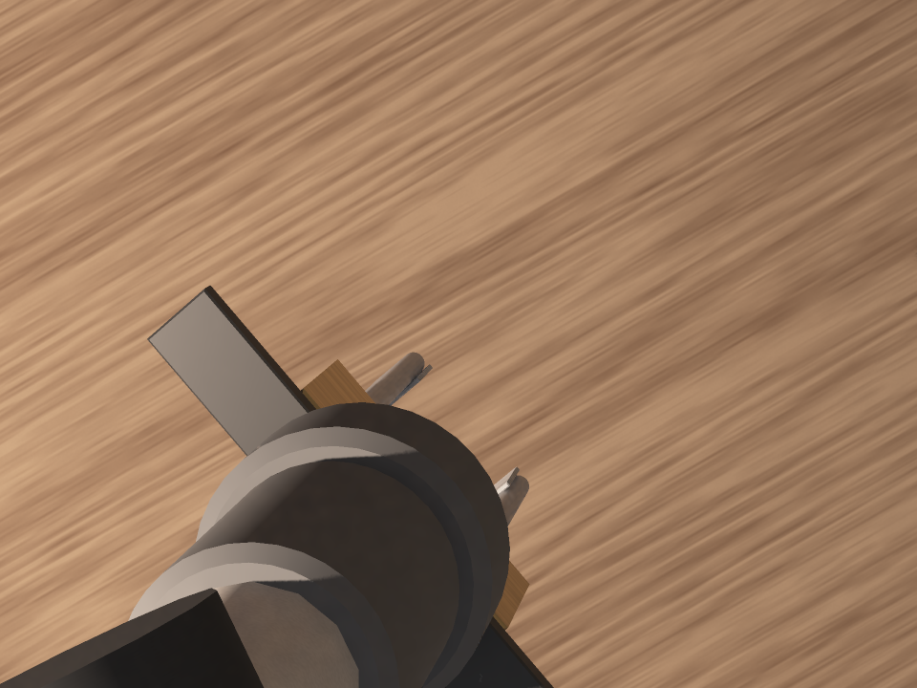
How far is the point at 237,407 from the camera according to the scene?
551mm

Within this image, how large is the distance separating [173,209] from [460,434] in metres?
0.133

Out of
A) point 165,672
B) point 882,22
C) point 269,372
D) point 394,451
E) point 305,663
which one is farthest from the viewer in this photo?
point 882,22

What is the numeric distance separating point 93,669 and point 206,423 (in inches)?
21.35

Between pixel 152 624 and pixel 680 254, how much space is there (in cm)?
53.9

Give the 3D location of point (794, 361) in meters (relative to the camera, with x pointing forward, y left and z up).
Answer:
(0.889, -0.122, -0.006)

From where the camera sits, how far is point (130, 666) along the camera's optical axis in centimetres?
35.5

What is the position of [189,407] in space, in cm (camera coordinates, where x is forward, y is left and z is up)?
(89.3, 9.8, -2.3)

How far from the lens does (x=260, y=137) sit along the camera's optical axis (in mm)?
890

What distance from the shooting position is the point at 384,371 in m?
0.892

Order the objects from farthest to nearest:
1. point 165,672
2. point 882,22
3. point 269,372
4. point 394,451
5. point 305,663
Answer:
point 882,22
point 269,372
point 394,451
point 305,663
point 165,672

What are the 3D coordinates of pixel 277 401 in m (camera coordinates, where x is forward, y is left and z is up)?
(0.549, 0.041, -0.013)

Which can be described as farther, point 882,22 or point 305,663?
point 882,22

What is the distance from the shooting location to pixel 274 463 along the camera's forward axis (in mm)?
516

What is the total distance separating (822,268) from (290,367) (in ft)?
0.644

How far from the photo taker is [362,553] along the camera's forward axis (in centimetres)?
45.9

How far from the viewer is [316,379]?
0.567m

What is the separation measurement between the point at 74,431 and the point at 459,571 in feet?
1.332

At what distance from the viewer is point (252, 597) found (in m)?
0.434

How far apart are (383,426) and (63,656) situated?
0.143m

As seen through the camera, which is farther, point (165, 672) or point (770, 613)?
point (770, 613)

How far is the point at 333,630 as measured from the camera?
0.438 meters

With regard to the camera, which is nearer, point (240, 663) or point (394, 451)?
point (240, 663)
